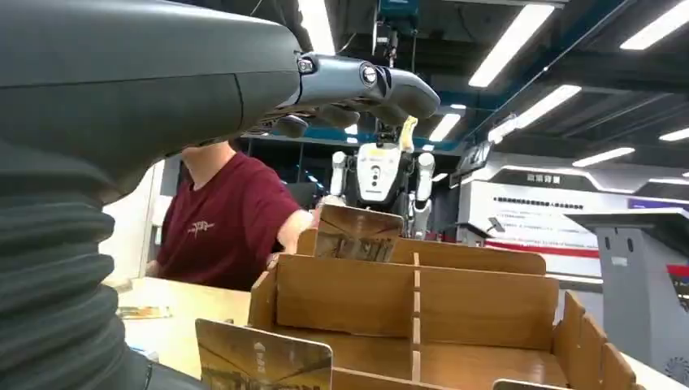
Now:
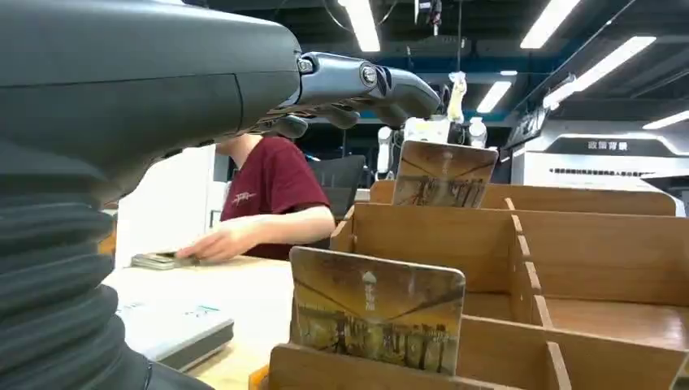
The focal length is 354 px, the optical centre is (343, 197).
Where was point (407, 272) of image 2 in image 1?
[288, 344]
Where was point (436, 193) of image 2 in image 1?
[352, 248]
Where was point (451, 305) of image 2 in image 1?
[322, 371]
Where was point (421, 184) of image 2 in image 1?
[338, 241]
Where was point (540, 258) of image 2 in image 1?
[437, 309]
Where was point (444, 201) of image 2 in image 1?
[358, 255]
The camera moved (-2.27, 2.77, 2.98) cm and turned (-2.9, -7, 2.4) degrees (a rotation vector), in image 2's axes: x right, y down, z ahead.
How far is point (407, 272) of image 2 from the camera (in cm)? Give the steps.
Match in image 1: (288, 344)
Lens distortion: small
Corrected for the turn = (288, 344) rotated by (2.9, 7, -2.4) degrees = (338, 323)
Shift in x = 338 - 407 = -69 px
Pixels from centre = 338 - 343 = -5 px
Depth = (focal length · move right - pixels from centre · move ahead) / shift = (354 · (-2.27) - (-5) · 2.98) / (-69) = (-803.58 - (-14.9)) / (-69) = -788.68 / (-69) = 11.4 cm
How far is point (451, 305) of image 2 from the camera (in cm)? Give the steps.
Match in image 1: (322, 371)
Lens distortion: small
Corrected for the turn = (322, 371) rotated by (2.9, 7, -2.4) degrees = (372, 349)
Shift in x = 372 - 451 = -79 px
Pixels from centre = 372 - 343 = 29 px
Depth = (focal length · move right - pixels from centre · move ahead) / shift = (354 · (-2.27) - 29 · 2.98) / (-79) = (-803.58 - 86.42) / (-79) = -890 / (-79) = 11.3 cm
